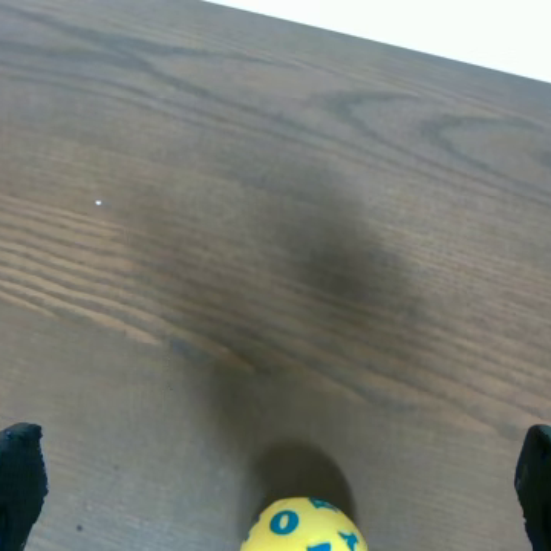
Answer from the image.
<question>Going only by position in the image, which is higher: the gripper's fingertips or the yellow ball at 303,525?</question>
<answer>The gripper's fingertips are higher in the image.</answer>
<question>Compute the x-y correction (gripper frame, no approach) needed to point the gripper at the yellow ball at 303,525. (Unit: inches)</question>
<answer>Go 0.5 inches to the right and 5.4 inches down.</answer>
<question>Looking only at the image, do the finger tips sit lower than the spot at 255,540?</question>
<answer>No.</answer>
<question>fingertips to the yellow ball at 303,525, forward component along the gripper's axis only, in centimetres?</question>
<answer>Close to 8.8 centimetres.</answer>
